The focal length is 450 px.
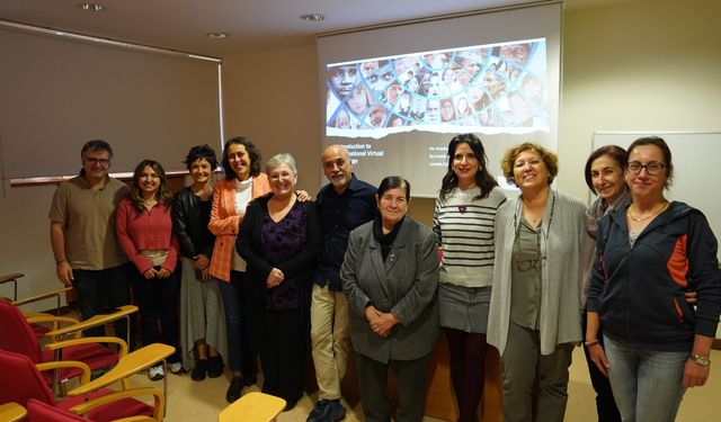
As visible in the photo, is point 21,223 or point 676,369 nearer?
point 676,369

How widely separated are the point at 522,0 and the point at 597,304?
2.92 meters

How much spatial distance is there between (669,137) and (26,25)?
19.1ft

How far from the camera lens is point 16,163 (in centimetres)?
419

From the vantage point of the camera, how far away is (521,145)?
209 centimetres

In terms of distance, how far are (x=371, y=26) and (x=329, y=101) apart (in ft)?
2.98

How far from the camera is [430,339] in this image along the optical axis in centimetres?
228

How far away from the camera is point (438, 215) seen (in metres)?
2.32

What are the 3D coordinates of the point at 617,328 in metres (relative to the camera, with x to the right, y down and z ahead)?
(0.99, 0.45, 1.72)

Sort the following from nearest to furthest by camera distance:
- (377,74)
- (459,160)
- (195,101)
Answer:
(459,160) → (377,74) → (195,101)

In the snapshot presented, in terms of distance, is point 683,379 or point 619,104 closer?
point 683,379

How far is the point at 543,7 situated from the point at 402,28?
1.31 meters

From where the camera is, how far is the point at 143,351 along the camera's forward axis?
2.10 metres

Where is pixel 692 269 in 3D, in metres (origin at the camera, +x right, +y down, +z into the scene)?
(1.20, 0.21, 1.61)

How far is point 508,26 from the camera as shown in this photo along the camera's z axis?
3.97 m

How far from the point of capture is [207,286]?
10.2ft

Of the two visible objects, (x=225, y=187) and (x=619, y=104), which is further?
(x=619, y=104)

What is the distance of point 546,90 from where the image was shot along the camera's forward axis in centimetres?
388

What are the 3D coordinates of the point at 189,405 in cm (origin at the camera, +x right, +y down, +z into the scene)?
(-109, 124, 284)

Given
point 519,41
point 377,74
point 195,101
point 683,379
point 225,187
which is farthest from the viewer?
point 195,101

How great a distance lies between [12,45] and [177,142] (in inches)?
73.1

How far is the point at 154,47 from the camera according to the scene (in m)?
5.25

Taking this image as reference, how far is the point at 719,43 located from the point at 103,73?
5782 mm
